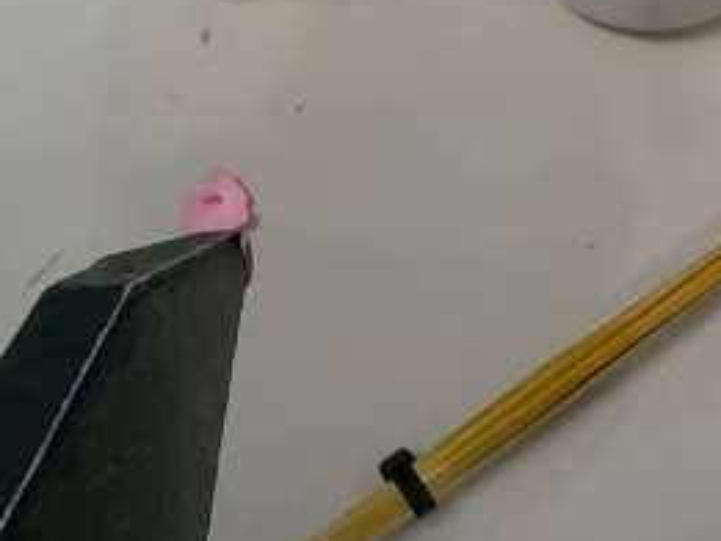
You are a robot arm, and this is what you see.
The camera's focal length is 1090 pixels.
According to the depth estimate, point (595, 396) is 9.8 in from the camera.
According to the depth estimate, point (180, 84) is 12.2 in from the camera.
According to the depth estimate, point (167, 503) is 3.2 in from the camera.
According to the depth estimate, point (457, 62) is 11.7 in from the camera.
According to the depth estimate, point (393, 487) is 9.5 in from the camera.
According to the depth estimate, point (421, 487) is 9.4 in from the camera.
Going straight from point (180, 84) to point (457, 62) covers 3.1 in.
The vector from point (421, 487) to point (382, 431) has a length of 0.8 in.
